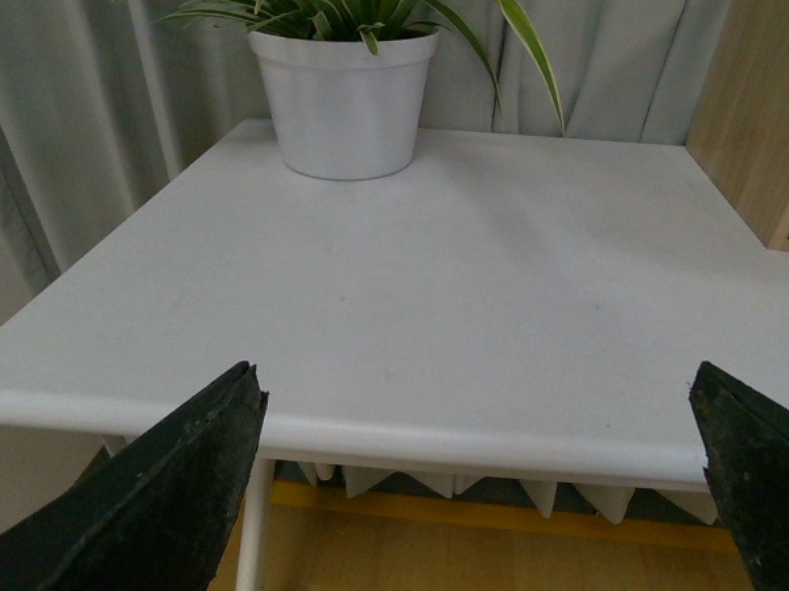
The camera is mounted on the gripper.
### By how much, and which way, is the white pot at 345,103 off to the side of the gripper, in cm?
7.9 cm left

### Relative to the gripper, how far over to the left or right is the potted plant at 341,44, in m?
0.076 m left

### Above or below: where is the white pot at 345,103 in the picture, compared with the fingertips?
above

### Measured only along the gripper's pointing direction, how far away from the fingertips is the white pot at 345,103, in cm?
about 41.0 cm

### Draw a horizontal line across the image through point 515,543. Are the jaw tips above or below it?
above

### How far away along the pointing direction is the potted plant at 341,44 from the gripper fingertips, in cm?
about 39.0 cm

